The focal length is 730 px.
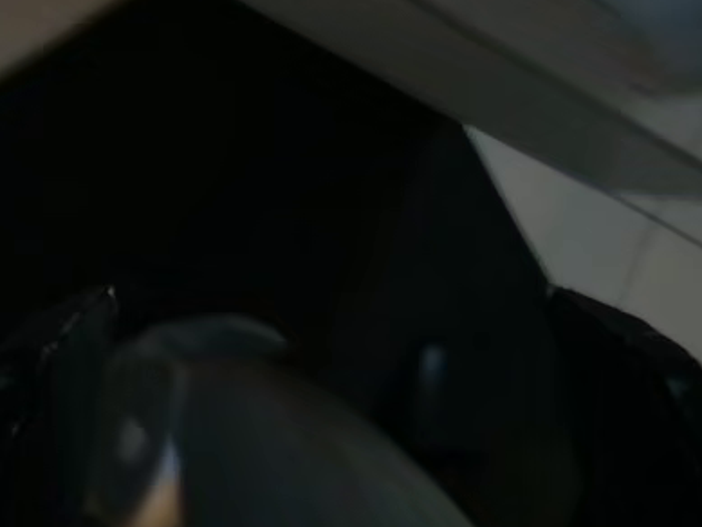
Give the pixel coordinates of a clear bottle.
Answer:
(293,517)

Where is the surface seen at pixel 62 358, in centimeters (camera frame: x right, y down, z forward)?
(-3.4, 1.1, 8.3)

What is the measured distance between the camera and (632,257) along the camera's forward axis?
35.83 inches

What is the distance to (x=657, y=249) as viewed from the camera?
36.54 inches

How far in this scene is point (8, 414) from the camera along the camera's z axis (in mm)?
70

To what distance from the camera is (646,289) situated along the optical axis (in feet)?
3.026

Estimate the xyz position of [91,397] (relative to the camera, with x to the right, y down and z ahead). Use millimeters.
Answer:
(-32, 17, 88)

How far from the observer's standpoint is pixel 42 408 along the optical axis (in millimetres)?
74

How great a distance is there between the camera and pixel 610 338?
93 mm

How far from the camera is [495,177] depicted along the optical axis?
80.8 centimetres

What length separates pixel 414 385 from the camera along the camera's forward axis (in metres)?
0.730
